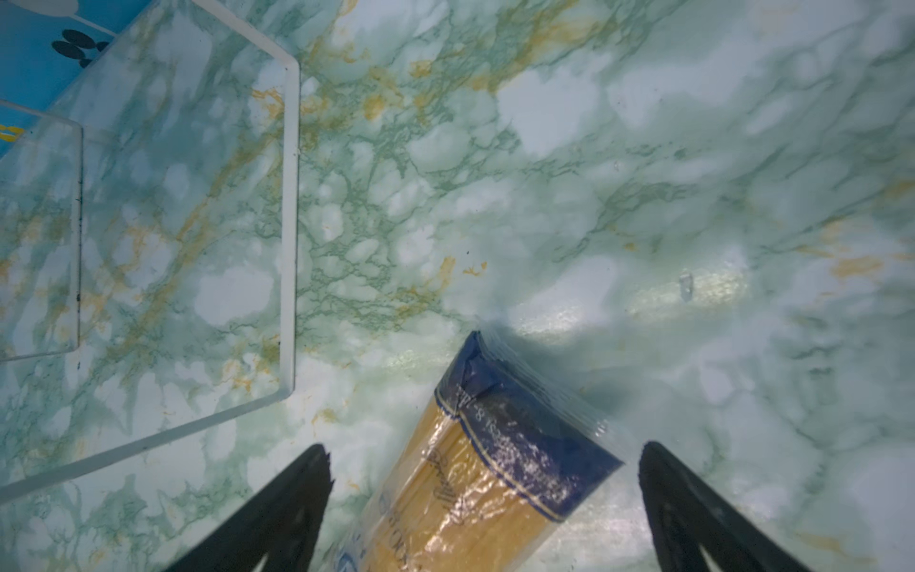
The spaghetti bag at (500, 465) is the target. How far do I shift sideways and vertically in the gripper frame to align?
Right 0.009 meters, then down 0.032 meters
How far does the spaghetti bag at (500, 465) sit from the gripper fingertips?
About 0.039 meters
